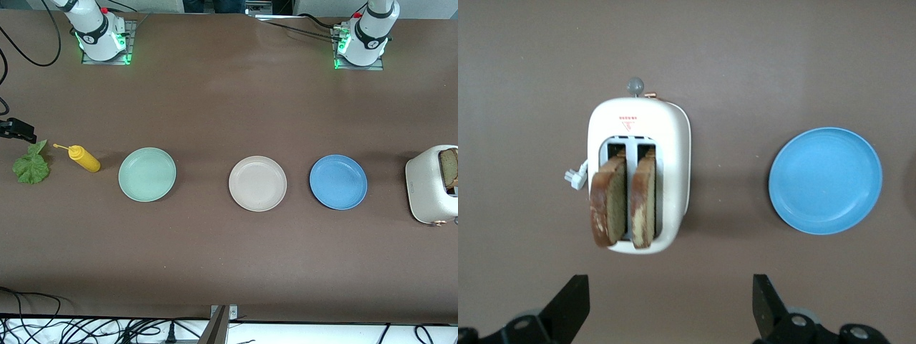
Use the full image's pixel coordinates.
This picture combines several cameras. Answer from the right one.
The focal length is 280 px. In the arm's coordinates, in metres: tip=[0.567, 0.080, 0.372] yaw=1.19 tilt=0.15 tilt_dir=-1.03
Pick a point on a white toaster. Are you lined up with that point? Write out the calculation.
White toaster: pixel (673, 143)
Where the gripper would land: (702, 166)
Error right in the image ≈ -0.030 m
Error up in the image ≈ 0.059 m
Image right, in the arm's axes = (cos(yaw), sin(yaw)) = (cos(1.19), sin(1.19)) = (0.372, 0.928)
Image up, in the arm's axes = (-sin(yaw), cos(yaw)) = (-0.928, 0.372)
Move = error right × image right + error up × image up = -0.030 × (0.372, 0.928) + 0.059 × (-0.928, 0.372) = (-0.066, -0.006) m
Target = tip + move = (0.567, 0.080) + (-0.066, -0.006) = (0.501, 0.074) m
Distance to move = √((-0.066)² + (-0.006)²) = 0.066 m
Lined up (within 0.02 m)? 0.066 ≥ 0.02, so no
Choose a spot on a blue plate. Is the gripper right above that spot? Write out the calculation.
Blue plate: pixel (824, 181)
Where the gripper would land: (702, 166)
Error right in the image ≈ 0.227 m
Error up in the image ≈ -0.028 m
Image right, in the arm's axes = (cos(yaw), sin(yaw)) = (cos(1.19), sin(1.19)) = (0.372, 0.928)
Image up, in the arm's axes = (-sin(yaw), cos(yaw)) = (-0.928, 0.372)
Move = error right × image right + error up × image up = 0.227 × (0.372, 0.928) + (-0.028) × (-0.928, 0.372) = (0.110, 0.200) m
Target = tip + move = (0.567, 0.080) + (0.110, 0.200) = (0.677, 0.280) m
Distance to move = √(0.110² + 0.200²) = 0.228 m
Lined up (within 0.02 m)? 0.228 ≥ 0.02, so no
